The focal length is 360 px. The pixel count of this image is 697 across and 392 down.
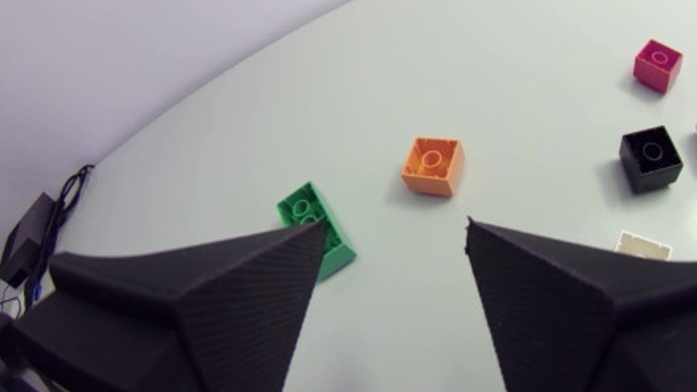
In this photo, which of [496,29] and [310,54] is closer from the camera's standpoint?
[496,29]

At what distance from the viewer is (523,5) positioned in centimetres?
29.7

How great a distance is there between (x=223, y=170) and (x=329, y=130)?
12.5cm

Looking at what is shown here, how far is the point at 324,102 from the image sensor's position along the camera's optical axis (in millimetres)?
344

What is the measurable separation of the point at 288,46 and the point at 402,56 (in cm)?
19.1

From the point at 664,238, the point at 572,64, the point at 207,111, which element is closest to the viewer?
the point at 664,238

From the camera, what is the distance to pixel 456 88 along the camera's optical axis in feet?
0.911

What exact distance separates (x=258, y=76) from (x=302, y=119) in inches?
5.68

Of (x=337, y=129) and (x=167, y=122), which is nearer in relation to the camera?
(x=337, y=129)

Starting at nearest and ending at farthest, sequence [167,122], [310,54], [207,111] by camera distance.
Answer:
[310,54] → [207,111] → [167,122]

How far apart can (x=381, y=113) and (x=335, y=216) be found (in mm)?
100

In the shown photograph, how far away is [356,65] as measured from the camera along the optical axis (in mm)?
356

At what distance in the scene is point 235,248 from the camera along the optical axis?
0.087 m

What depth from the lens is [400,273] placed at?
216mm

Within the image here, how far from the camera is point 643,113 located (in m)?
0.184

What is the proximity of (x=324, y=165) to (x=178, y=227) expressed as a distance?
0.571 feet

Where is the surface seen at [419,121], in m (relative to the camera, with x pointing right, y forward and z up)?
(0.056, 0.275, 0.058)

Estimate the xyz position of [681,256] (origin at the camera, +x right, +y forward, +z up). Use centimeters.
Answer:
(17.8, 13.3, -4.4)

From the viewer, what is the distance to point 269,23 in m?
0.476

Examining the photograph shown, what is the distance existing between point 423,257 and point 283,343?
0.425 ft

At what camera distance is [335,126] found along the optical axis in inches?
12.45

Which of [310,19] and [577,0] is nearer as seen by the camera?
[577,0]

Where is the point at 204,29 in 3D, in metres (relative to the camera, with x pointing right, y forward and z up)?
(-0.220, 0.459, 0.233)
